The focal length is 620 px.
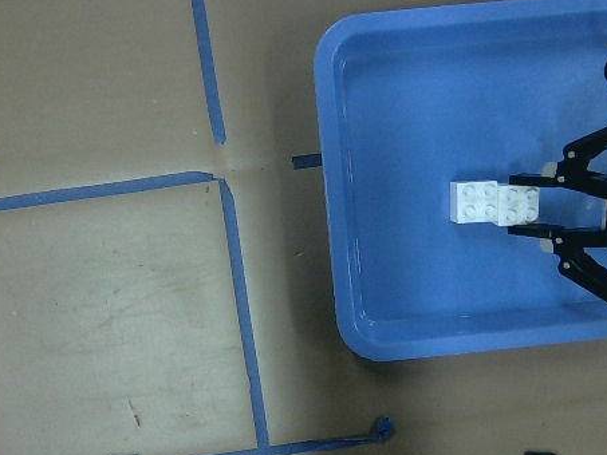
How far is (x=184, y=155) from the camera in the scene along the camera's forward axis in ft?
1.62

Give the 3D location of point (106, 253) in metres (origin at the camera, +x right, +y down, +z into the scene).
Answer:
(-0.160, 0.021, 0.500)

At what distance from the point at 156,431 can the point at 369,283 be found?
0.719 ft

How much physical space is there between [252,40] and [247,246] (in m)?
0.16

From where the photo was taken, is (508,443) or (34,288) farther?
(508,443)

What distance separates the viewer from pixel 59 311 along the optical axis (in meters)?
0.50

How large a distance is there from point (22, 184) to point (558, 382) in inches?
18.70

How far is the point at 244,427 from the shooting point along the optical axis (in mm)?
522

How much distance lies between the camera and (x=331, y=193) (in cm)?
47.2

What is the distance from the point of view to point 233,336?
513 mm

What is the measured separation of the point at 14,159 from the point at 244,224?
0.19 m

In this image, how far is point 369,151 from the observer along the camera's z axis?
1.645 ft

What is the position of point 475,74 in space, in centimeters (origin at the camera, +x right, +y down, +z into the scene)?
(13.7, -12.2, 49.9)

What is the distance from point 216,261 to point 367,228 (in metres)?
0.13

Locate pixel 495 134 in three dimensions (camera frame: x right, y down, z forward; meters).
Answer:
(0.155, -0.075, 0.506)

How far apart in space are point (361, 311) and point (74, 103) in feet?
0.93

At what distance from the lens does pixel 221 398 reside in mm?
519

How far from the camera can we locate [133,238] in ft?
1.64

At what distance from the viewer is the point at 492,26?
479 mm

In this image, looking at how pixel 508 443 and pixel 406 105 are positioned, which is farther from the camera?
pixel 508 443
